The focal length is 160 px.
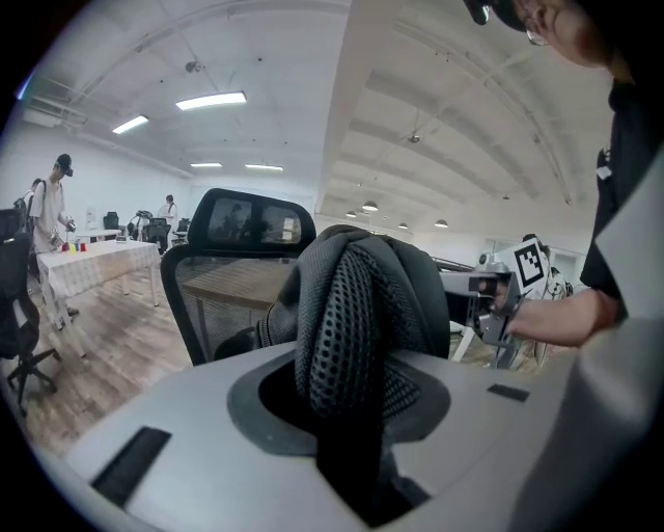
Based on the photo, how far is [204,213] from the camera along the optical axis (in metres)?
0.297

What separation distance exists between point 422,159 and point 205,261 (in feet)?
17.343

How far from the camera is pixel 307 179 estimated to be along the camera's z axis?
5534 mm

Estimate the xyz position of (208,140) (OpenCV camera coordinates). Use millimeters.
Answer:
(-3916, -3864, 3296)

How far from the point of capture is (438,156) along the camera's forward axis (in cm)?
327.4

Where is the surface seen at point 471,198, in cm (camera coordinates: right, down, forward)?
(551.2, -264.9, 481.4)

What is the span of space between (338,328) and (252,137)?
579.0 cm

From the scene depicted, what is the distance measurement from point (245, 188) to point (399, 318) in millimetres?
6822

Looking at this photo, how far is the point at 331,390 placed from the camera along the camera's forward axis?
73 mm

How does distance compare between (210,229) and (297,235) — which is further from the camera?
(297,235)

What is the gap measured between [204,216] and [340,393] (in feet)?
1.393

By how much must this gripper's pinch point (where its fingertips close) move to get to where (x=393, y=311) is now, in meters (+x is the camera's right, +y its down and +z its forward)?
(0.032, -0.022, -0.011)

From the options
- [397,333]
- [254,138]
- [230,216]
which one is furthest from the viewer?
[254,138]

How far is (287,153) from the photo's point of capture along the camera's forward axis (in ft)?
14.961

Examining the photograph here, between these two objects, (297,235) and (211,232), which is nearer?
(211,232)

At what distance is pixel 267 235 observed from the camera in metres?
0.455

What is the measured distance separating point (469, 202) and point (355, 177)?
487.3 centimetres

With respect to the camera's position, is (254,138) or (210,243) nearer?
(210,243)

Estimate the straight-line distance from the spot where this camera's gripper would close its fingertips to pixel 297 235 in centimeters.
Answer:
42.8

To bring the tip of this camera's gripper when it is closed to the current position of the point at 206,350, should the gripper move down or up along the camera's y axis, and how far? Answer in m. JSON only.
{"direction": "down", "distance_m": 0.211}

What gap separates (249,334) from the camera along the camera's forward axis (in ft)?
1.560

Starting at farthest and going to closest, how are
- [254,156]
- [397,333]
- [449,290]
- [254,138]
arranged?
[254,156], [254,138], [449,290], [397,333]

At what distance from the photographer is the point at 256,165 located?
407.1cm

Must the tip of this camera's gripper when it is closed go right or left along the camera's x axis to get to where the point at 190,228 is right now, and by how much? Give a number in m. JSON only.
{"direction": "left", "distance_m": 0.326}

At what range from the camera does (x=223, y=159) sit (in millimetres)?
4468

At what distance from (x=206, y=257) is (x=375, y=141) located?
4.617 m

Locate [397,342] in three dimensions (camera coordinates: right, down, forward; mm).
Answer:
(45, 54, 99)
